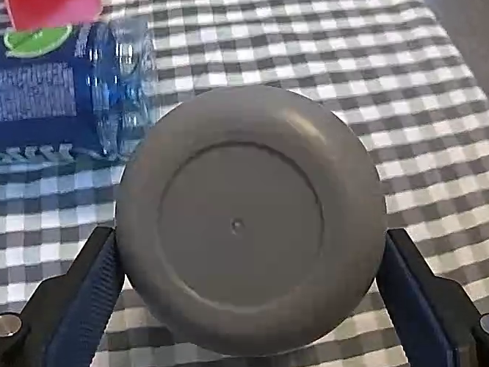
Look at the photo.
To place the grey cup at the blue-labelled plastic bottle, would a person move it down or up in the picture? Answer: up
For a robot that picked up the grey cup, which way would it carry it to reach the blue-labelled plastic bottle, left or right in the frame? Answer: left
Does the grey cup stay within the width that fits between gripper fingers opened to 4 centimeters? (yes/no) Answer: no
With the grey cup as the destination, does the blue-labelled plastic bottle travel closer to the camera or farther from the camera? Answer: closer
